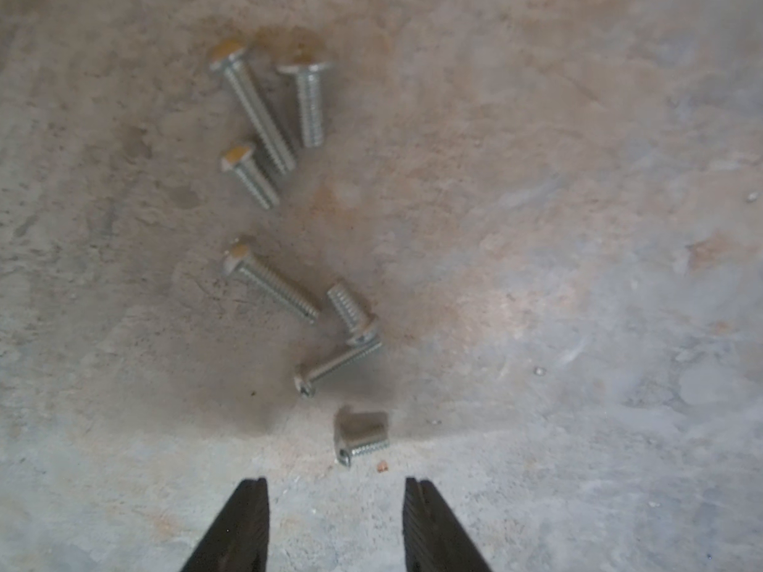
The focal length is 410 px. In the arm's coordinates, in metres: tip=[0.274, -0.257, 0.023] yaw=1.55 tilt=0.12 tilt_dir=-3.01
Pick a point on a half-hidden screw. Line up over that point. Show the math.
Half-hidden screw: at (237, 162)
Spot straight below the gripper: (343, 455)
Error right in the picture ≈ -0.019 m
Error up in the picture ≈ 0.069 m
Picture right, in the arm's axes = (cos(yaw), sin(yaw)) = (cos(1.55), sin(1.55)) = (0.021, 1.000)
Picture up, in the arm's axes = (-sin(yaw), cos(yaw)) = (-1.000, 0.021)
Move = error right * picture right + error up * picture up = -0.019 * (0.021, 1.000) + 0.069 * (-1.000, 0.021) = (-0.069, -0.018) m
Target = tip + move = (0.274, -0.257) + (-0.069, -0.018) = (0.205, -0.275) m
Distance to move = sqrt((-0.069)^2 + (-0.018)^2) = 0.071 m
Lined up before the move (within 0.02 m)? 0.071 >= 0.02, so no
